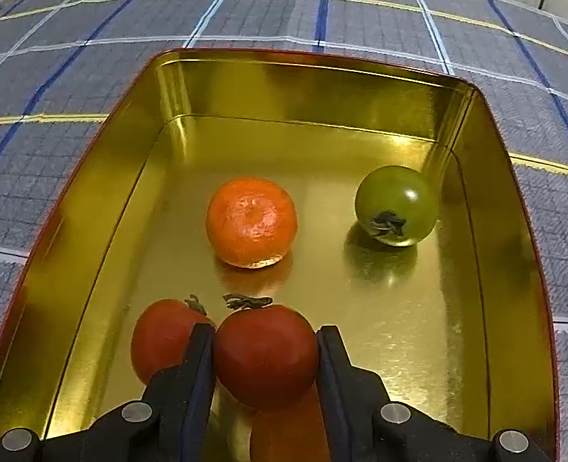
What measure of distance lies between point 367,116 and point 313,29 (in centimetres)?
14.1

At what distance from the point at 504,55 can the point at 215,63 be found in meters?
0.276

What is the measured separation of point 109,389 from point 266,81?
170mm

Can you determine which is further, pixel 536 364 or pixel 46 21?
pixel 46 21

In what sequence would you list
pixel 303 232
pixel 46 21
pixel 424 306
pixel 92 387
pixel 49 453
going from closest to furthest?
pixel 49 453, pixel 92 387, pixel 424 306, pixel 303 232, pixel 46 21

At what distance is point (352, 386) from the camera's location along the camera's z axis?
0.284 feet

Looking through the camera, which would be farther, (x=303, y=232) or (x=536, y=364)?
(x=303, y=232)

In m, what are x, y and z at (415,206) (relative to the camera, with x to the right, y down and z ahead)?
(0.055, -0.010, 0.160)

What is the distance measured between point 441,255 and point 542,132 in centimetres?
15.3

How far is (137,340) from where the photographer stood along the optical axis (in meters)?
0.127

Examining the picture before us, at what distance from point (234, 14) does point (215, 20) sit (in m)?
0.020

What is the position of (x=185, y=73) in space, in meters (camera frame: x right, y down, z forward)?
(-0.053, -0.086, 0.203)

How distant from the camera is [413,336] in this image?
15.9 cm

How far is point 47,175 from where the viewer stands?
0.682ft

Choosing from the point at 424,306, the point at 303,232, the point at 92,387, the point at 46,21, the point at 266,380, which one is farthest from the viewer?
the point at 46,21

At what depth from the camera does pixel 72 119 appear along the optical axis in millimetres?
237

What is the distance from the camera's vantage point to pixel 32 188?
7.92 inches

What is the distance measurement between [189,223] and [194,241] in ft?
0.035

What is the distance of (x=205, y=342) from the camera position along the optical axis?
10.3 cm

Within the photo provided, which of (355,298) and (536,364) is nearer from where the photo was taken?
(536,364)

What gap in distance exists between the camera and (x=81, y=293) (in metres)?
0.154

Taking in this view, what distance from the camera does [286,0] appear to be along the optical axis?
1.130 feet

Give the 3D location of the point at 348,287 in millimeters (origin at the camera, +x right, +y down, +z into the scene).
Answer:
(28, 25, 172)
